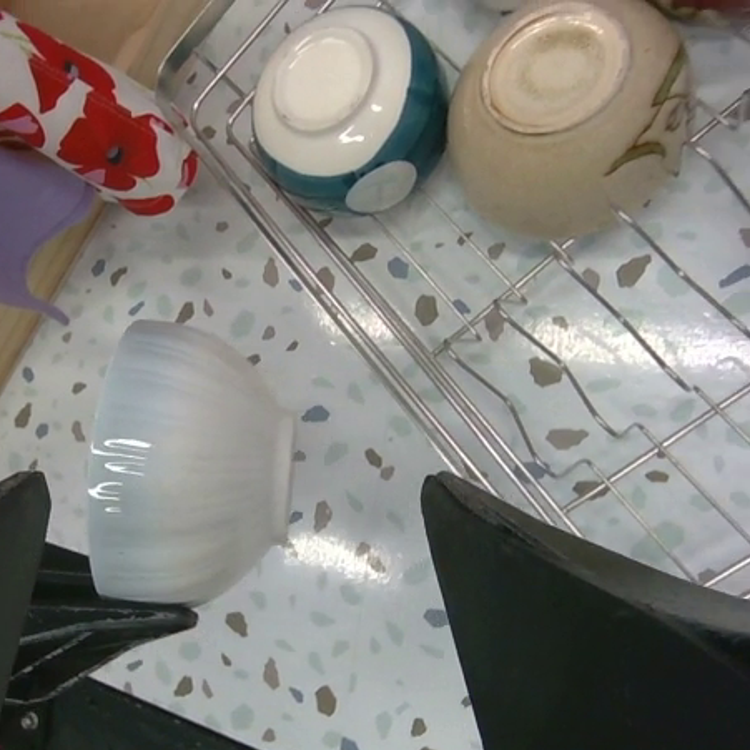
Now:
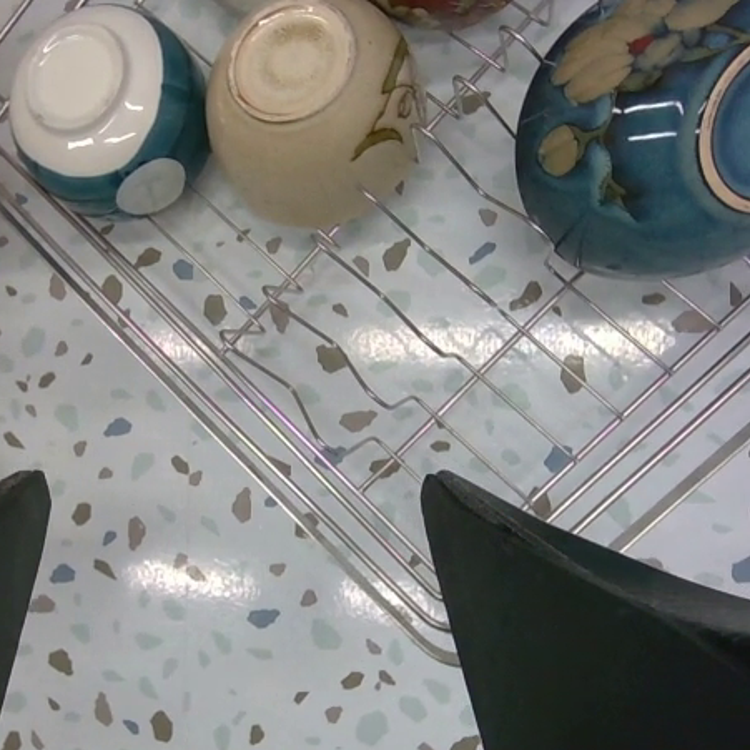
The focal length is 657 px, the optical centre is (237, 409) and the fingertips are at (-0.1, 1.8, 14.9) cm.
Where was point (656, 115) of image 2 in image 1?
out of view
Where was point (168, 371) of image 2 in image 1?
[373, 365]
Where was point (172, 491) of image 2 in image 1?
[362, 482]
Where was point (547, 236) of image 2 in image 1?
out of view
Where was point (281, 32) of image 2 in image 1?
[546, 39]
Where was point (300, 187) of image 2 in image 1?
[542, 199]
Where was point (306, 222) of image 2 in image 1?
[539, 231]
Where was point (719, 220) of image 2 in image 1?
out of view
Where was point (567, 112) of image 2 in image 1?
out of view
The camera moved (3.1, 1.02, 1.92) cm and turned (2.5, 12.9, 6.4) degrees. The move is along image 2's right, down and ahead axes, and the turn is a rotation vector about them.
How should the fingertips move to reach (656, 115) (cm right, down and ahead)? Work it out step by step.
Match in image 1: out of view, so can't triangulate
Depth by eye ≈ 22.6 cm
Right of the camera ≈ 14.6 cm
Down from the camera ≈ -10.3 cm
Offset = (right, down, depth) - fingertips = (14.6, -10.3, 22.6) - (-0.1, 1.8, 14.9) = (14.7, -12.1, 7.7) cm
If I closed now, would that point be between the fingertips? no
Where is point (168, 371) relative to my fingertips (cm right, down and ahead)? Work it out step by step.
Match in image 1: (373, 365)
Lens distortion: small
With the camera's turn undone = (373, 365) rotated by (-2.5, -12.9, -6.4) degrees = (219, 388)
Shift in x = 219 - 168 = 51 px
Pixels from centre = 219 - 237 = -18 px
Depth = (focal length * move right - pixels from centre * move ahead) / shift = (657 * 3.1 - (-18) * 1.92) / 51 = (2036.7 - (-34.56)) / 51 = 2071.26 / 51 = 40.6 cm
Right of the camera = (x - centre x) * depth / focal length = (168 - 237) * 40.6 / 657 = -4.3 cm
Down from the camera = (y - centre y) * depth / focal length = (371 - 409) * 40.6 / 657 = -2.3 cm
Offset = (right, down, depth) - fingertips = (-4.3, -2.3, 40.6) - (-0.1, 1.8, 14.9) = (-4.2, -4.1, 25.7) cm
If I closed now, would that point be between the fingertips? no
